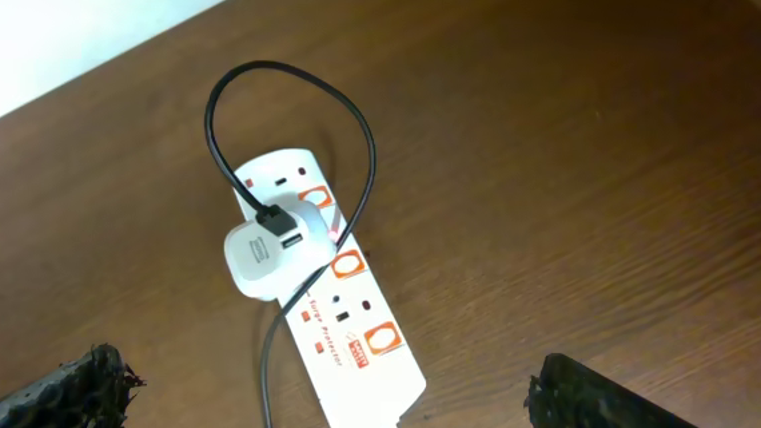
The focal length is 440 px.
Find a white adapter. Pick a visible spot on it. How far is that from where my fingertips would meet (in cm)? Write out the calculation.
Where the fingertips would meet: pixel (333, 372), depth ≈ 9.5 cm
White adapter: pixel (271, 260), depth ≈ 26.9 cm
Forward = object depth - fingertip depth = 26.9 - 9.5 = 17.4 cm
Right of the fingertips ≈ -3.8 cm
Down from the fingertips ≈ -0.5 cm
Distance = sqrt(forward^2 + right^2 + down^2) = sqrt(17.4^2 + (-3.8)^2 + (-0.5)^2) = 17.8 cm
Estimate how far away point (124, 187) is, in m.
0.374
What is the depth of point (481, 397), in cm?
27.9
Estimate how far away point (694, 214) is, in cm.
29.5
